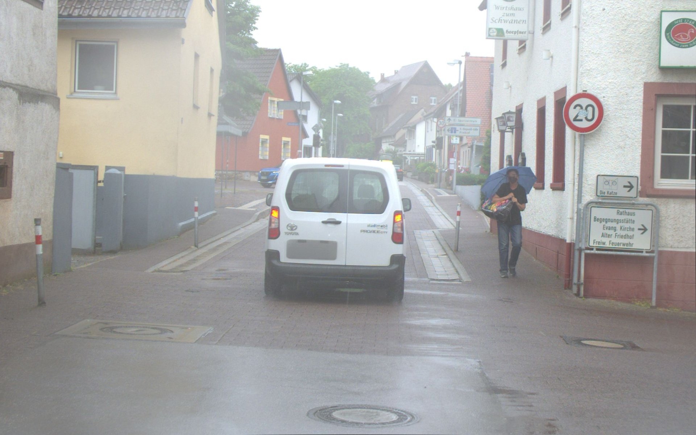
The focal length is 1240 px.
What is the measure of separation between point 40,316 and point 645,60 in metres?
7.45

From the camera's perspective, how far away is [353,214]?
15.0m

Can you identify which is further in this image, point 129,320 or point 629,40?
point 129,320

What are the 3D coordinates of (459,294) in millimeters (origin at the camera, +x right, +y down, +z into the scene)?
(1575, 1119, 17262)

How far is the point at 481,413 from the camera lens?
9.03 meters

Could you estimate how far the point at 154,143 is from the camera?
26022 millimetres

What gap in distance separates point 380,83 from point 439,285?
170 inches

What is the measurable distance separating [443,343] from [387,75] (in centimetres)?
393

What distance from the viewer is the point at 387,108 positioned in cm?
1507

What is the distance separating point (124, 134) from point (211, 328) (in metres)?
13.8

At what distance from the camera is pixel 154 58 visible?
2590cm

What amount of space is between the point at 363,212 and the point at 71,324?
4.13m

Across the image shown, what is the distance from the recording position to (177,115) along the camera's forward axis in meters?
26.0

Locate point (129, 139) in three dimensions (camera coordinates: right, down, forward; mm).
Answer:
(-4516, -1535, 26018)

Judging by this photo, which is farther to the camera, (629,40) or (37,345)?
(37,345)

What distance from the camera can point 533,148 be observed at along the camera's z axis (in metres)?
24.7

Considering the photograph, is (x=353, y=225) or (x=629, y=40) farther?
(x=353, y=225)

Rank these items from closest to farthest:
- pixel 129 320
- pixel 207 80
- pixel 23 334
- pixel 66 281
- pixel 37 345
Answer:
pixel 37 345 < pixel 23 334 < pixel 129 320 < pixel 66 281 < pixel 207 80

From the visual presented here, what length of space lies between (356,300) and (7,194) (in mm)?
4502

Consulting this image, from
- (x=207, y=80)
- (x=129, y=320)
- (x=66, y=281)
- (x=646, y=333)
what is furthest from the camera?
(x=207, y=80)

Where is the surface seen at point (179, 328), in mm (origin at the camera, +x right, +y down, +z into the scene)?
(-1647, 1138, 12291)

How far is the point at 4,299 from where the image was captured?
46.3 ft

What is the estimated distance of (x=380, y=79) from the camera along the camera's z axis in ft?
49.3
